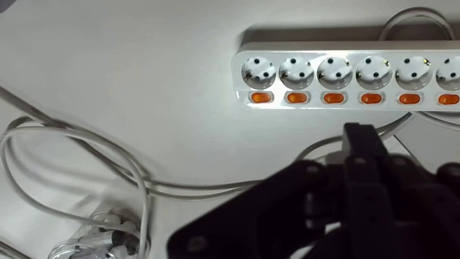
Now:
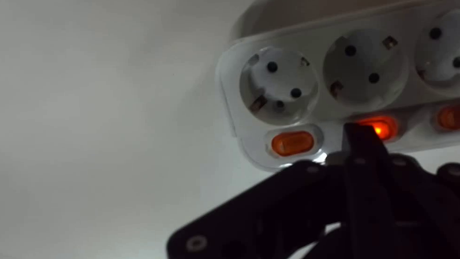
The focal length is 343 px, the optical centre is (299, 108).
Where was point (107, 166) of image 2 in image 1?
[160, 91]
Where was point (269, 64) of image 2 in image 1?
[255, 59]
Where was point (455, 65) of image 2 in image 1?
[337, 75]
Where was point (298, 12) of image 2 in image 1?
[273, 34]
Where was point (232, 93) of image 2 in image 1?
[237, 72]
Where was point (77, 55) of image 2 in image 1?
[154, 33]
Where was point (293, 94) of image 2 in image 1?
[264, 74]
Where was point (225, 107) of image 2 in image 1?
[233, 77]
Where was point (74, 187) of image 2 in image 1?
[140, 98]
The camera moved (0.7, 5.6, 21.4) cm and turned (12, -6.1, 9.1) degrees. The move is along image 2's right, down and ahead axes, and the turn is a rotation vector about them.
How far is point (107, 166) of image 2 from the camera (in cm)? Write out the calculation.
Same point in image 1: (160, 91)
Lens distortion: small
With the camera's turn undone = (160, 91) rotated by (-12, 6.1, -9.1) degrees = (204, 181)
Shift in x = 204 - 107 = 97 px
Pixels from centre = 204 - 299 = -95 px
Depth = (focal length * move right - pixels from centre * move ahead) / shift = (343 * 0.7 - (-95) * 21.4) / 97 = (240.1 - (-2033)) / 97 = 2273.1 / 97 = 23.4 cm
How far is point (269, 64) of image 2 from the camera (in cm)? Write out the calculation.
Same point in image 1: (255, 59)
Lens distortion: small
With the camera's turn undone = (255, 59) rotated by (-12, 6.1, -9.1) degrees = (290, 136)
Shift in y = 136 - 64 = 72 px
Pixels from centre = 136 - 108 = 28 px
Depth = (focal length * move down - pixels from centre * move ahead) / shift = (343 * 5.6 - 28 * 21.4) / 72 = (1920.8 - 599.2) / 72 = 1321.6 / 72 = 18.4 cm
